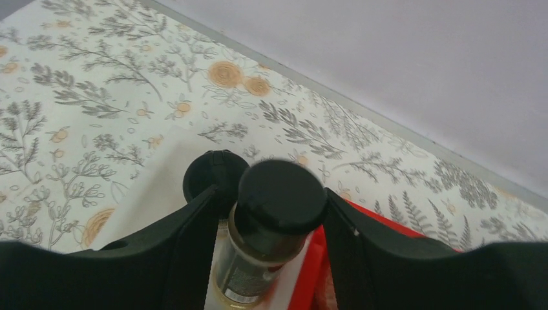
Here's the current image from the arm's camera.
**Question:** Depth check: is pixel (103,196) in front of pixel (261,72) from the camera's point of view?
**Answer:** yep

